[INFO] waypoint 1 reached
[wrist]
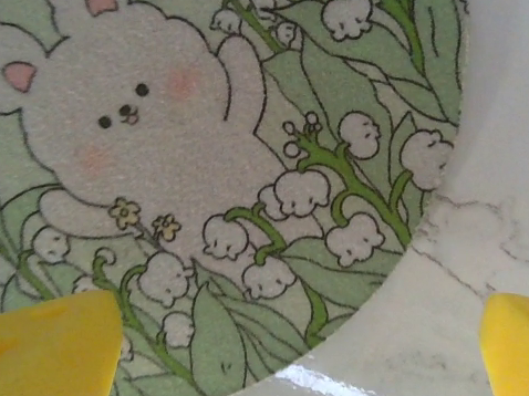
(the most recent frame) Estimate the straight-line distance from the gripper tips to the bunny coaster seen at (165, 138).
roughly 5.0 cm
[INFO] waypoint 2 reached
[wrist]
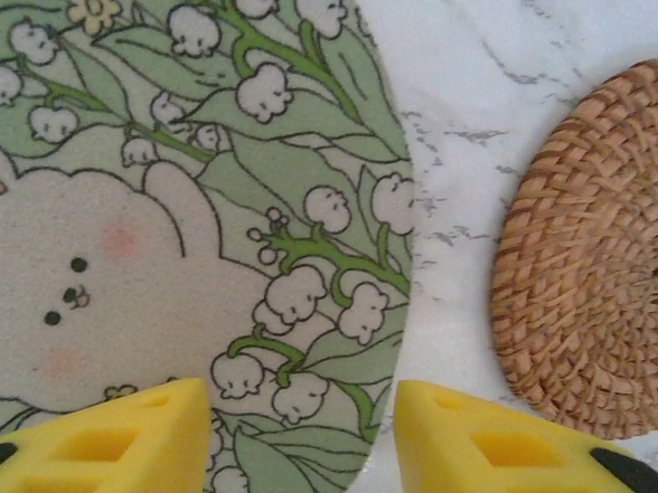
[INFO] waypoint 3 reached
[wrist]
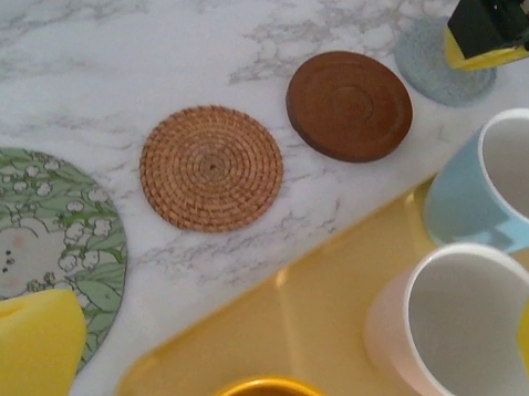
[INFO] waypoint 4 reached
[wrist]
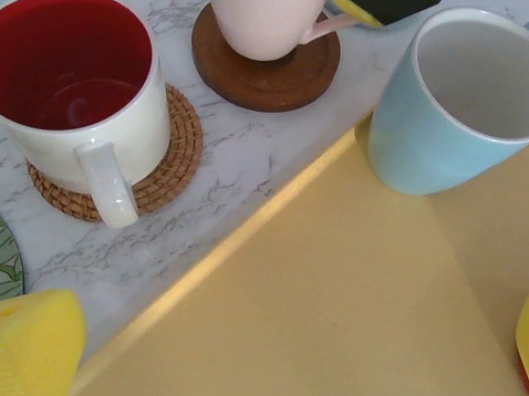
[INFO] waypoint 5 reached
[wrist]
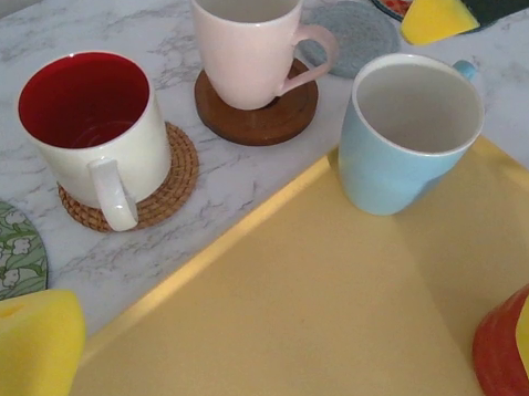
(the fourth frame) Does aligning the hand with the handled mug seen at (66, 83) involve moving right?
no
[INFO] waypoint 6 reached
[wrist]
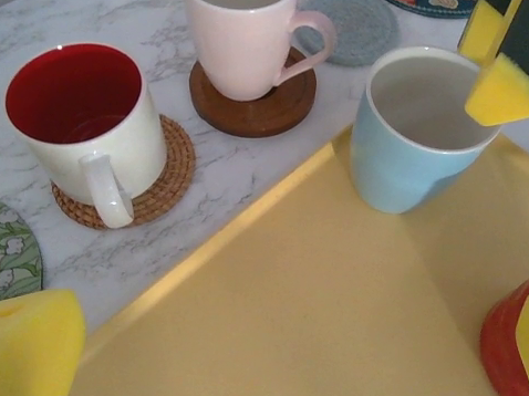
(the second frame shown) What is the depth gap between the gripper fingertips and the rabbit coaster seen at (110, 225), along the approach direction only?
roughly 0.6 cm
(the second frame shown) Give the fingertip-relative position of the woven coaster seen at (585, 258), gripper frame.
7.2 cm to the right, 1.9 cm up, 3.1 cm forward
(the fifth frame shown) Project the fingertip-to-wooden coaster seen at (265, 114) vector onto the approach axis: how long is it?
roughly 28.5 cm
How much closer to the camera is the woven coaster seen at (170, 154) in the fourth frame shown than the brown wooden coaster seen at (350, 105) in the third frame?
9.7 cm
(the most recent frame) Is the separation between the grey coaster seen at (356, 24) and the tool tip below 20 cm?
no
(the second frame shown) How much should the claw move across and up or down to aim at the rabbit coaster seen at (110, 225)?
3.6 cm to the left, 3.9 cm up
